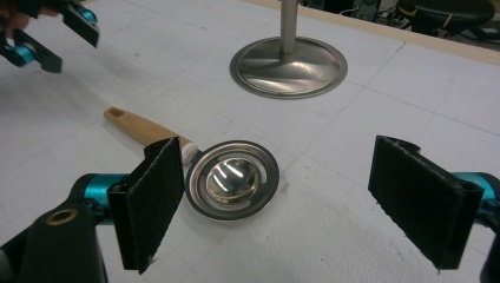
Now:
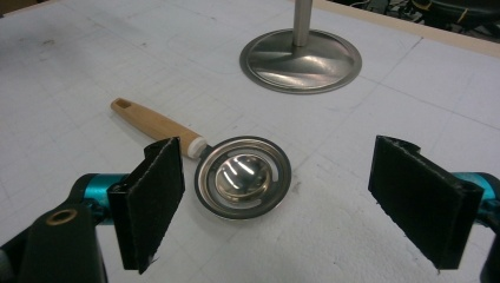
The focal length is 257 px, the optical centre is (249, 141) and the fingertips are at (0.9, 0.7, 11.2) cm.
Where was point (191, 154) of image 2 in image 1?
[182, 159]
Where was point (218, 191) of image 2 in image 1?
[209, 194]
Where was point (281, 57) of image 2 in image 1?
[269, 63]
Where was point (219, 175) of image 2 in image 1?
[210, 178]
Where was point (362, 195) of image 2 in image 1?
[348, 194]
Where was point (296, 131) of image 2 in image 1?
[284, 135]
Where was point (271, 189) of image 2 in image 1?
[260, 190]
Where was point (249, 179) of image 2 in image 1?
[238, 182]
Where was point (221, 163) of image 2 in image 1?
[211, 167]
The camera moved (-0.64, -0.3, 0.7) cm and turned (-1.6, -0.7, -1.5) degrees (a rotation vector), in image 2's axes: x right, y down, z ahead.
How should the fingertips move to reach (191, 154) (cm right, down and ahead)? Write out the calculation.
Same point in image 1: (182, 159)
Lens distortion: small
Without the rotation = (182, 159) rotated by (1.6, 0.7, 1.5) degrees = (185, 150)
Parallax in x = 185 - 191 = -6 px, too small to triangulate
Estimated depth ≈ 20.7 cm
Right of the camera = (x - centre x) × depth / focal length = (191 - 249) × 20.7 / 257 = -4.7 cm
Down from the camera = (y - centre y) × depth / focal length = (154 - 141) × 20.7 / 257 = 1.0 cm
From the fingertips = (right, down, depth) - fingertips = (-4.7, 1.0, 20.7) - (0.9, 0.7, 11.2) = (-5.6, 0.3, 9.5) cm
Between the fingers? no
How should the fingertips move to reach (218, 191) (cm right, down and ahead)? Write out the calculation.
Same point in image 1: (209, 194)
Lens distortion: small
Without the rotation = (209, 194) rotated by (1.6, 0.7, 1.5) degrees = (211, 185)
Parallax in x = 211 - 218 = -7 px, too small to triangulate
Estimated depth ≈ 18.7 cm
Right of the camera = (x - centre x) × depth / focal length = (218 - 249) × 18.7 / 257 = -2.3 cm
Down from the camera = (y - centre y) × depth / focal length = (191 - 141) × 18.7 / 257 = 3.6 cm
From the fingertips = (right, down, depth) - fingertips = (-2.3, 3.6, 18.7) - (0.9, 0.7, 11.2) = (-3.2, 2.9, 7.5) cm
Between the fingers? no
